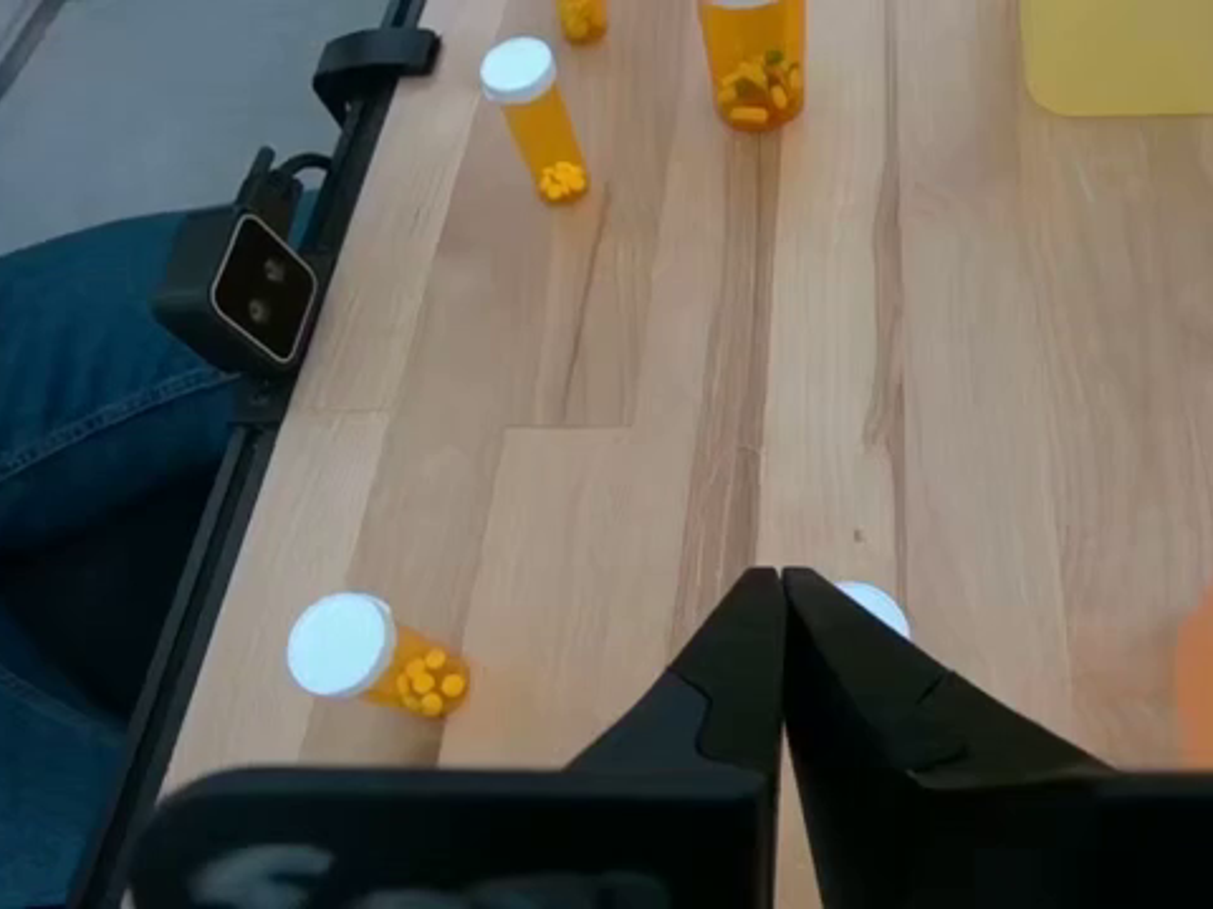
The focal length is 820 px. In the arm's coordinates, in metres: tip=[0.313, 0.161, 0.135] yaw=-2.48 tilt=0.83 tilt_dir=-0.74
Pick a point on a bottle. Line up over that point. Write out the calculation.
Bottle: pixel (769, 51)
Spot straight below the gripper: (818, 738)
Offset right in the image ≈ -0.003 m
Offset up in the image ≈ 0.244 m
Image right, in the arm's axes = (cos(yaw), sin(yaw)) = (cos(-2.48), sin(-2.48)) = (-0.789, -0.614)
Image up, in the arm's axes = (-sin(yaw), cos(yaw)) = (0.614, -0.789)
Move = offset right * image right + offset up * image up = -0.003 * (-0.789, -0.614) + 0.244 * (0.614, -0.789) = (0.152, -0.191) m
Target = tip + move = (0.313, 0.161) + (0.152, -0.191) = (0.465, -0.030) m
Distance to move = sqrt(0.152^2 + (-0.191)^2) = 0.244 m
Lined up already (within 0.02 m)? 0.244 >= 0.02, so no
